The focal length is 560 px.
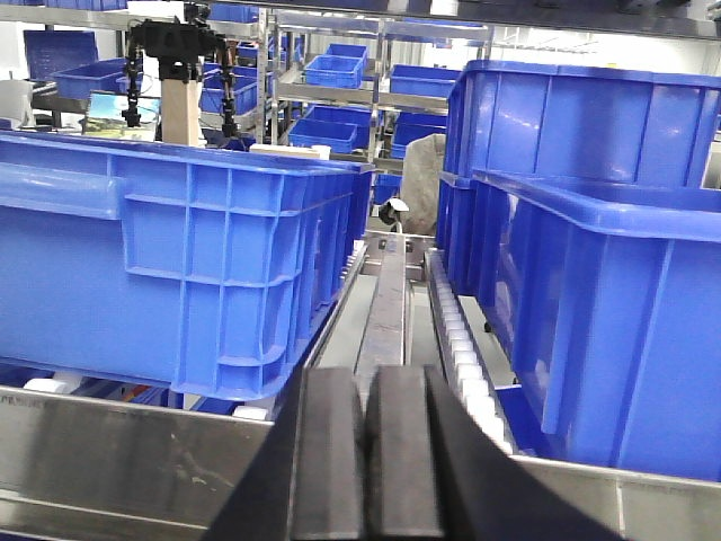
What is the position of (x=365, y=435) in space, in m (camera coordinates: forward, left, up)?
(0.090, -0.001, -0.030)

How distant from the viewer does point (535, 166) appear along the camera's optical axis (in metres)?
0.773

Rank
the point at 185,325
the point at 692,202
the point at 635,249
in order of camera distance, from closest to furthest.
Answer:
1. the point at 635,249
2. the point at 185,325
3. the point at 692,202

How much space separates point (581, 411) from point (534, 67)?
0.532 metres

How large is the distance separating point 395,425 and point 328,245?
51.4cm

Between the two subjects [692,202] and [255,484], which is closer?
[255,484]

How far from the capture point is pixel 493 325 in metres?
0.596

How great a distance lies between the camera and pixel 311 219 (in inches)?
18.51

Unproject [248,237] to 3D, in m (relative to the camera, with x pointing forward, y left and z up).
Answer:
(0.373, 0.074, 0.009)

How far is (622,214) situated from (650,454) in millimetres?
152

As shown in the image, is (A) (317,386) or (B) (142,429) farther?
(B) (142,429)

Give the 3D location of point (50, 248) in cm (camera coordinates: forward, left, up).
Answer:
(38.4, 21.2, 0.1)

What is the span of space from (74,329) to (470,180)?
54.3 cm

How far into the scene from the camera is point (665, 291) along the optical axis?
0.317 m

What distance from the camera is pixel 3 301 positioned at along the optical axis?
0.397m

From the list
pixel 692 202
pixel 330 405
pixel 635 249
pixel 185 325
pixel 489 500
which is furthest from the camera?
pixel 692 202

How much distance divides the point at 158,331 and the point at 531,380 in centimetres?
28.0

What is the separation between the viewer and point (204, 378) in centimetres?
38.9

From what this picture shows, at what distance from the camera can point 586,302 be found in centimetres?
33.7

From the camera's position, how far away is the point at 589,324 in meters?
0.333

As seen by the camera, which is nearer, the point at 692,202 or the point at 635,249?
the point at 635,249

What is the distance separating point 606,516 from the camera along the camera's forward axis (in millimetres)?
321

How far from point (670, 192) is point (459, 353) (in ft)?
1.133
